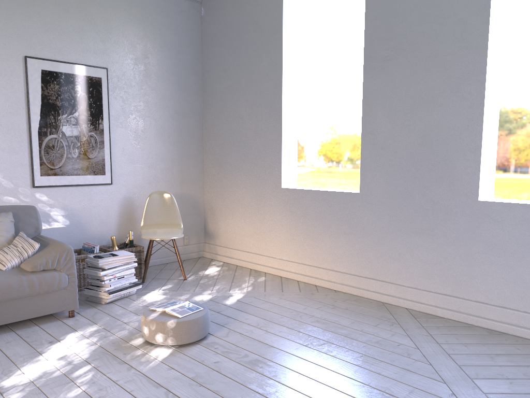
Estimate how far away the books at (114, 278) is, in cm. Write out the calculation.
Edges: (87, 280), (135, 278)
True size ≈ 34.1 cm
Apparent size = sqrt((135 - 87)^2 + (280 - 278)^2) = 48 px
Focal length ≈ 460 px
Distance = focal length * true size / apparent size = 460 * 34.1 / 48 = 326.8 cm
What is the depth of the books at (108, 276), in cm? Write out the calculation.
Edges: (88, 277), (135, 271)
True size ≈ 33.6 cm
Apparent size = sqrt((135 - 88)^2 + (277 - 271)^2) = 47 px
Distance = focal length * true size / apparent size = 460 * 33.6 / 47 = 328.9 cm
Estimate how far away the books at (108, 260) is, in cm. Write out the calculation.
Edges: (86, 260), (136, 258)
True size ≈ 35.8 cm
Apparent size = sqrt((136 - 86)^2 + (260 - 258)^2) = 50 px
Distance = focal length * true size / apparent size = 460 * 35.8 / 50 = 329.4 cm
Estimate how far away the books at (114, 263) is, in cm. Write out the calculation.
Edges: (86, 261), (136, 261)
True size ≈ 35.5 cm
Apparent size = 136 - 86 = 50 px
Distance = focal length * true size / apparent size = 460 * 35.5 / 50 = 326.6 cm
